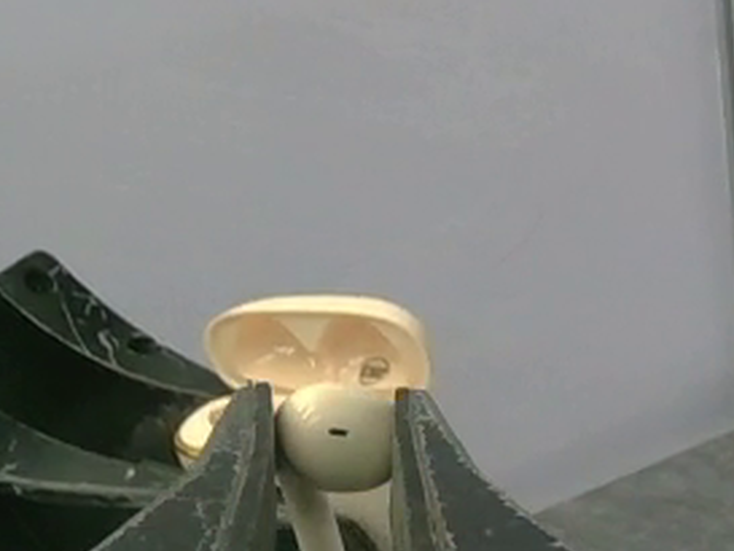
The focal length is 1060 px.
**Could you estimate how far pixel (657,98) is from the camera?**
87 cm

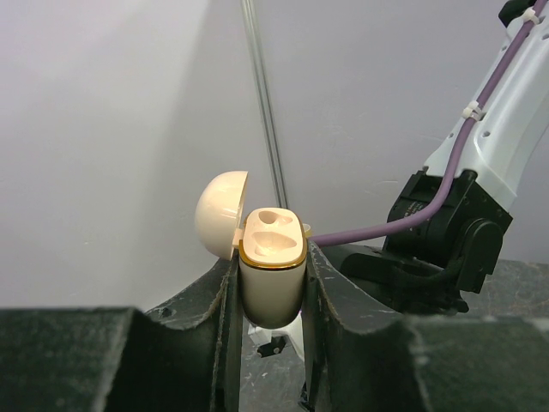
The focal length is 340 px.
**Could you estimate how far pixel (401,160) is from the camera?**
82 cm

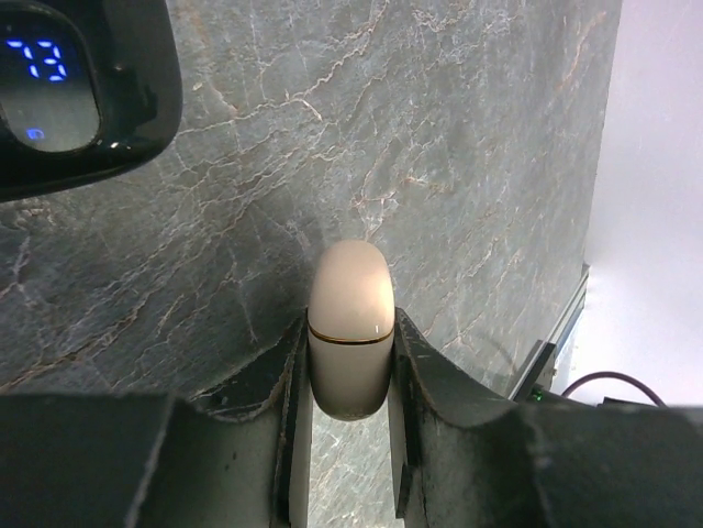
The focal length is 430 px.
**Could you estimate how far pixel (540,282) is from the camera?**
43 cm

